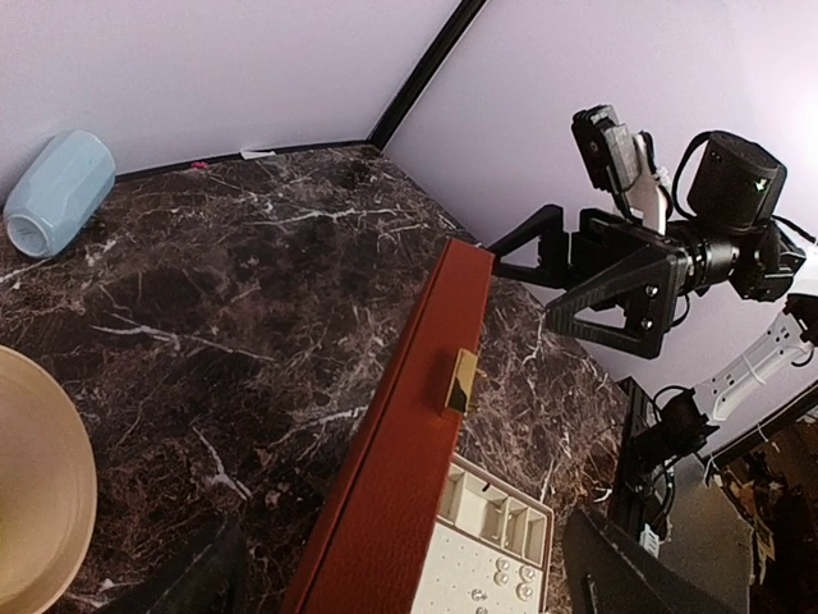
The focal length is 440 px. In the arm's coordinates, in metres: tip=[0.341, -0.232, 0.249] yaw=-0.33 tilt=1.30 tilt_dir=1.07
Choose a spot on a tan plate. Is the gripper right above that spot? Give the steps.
Tan plate: pixel (46, 457)
Where the gripper would land: (371, 558)
Gap right in the picture ≈ -0.147 m
Gap up in the picture ≈ 0.062 m
Picture right, in the arm's axes = (cos(yaw), sin(yaw)) = (cos(-0.33), sin(-0.33)) = (0.946, -0.324)
Picture up, in the arm's axes = (-sin(yaw), cos(yaw)) = (0.324, 0.946)
Move = gap right × picture right + gap up × picture up = -0.147 × (0.946, -0.324) + 0.062 × (0.324, 0.946) = (-0.119, 0.106) m
Goal = tip + move = (0.341, -0.232) + (-0.119, 0.106) = (0.222, -0.126) m
Length of the move = √((-0.119)² + 0.106²) = 0.159 m
Lined up (within 0.02 m)? 0.159 ≥ 0.02, so no
